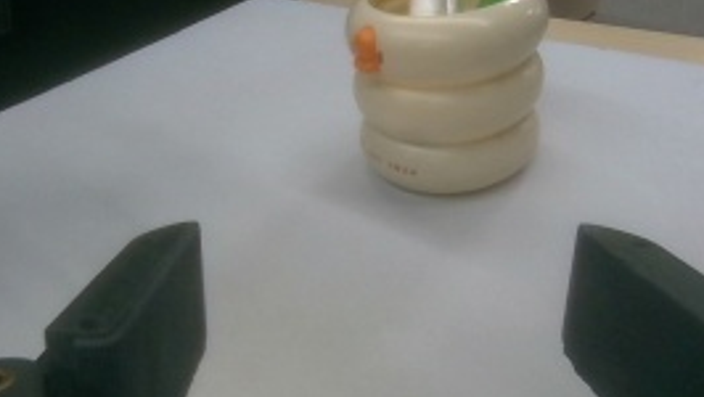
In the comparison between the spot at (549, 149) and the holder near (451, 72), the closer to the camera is the holder near (451, 72).
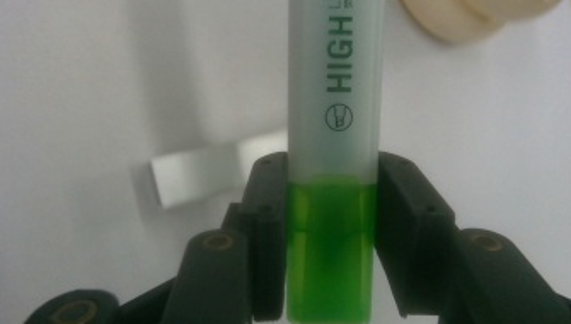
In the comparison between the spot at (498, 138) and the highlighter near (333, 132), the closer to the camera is the highlighter near (333, 132).
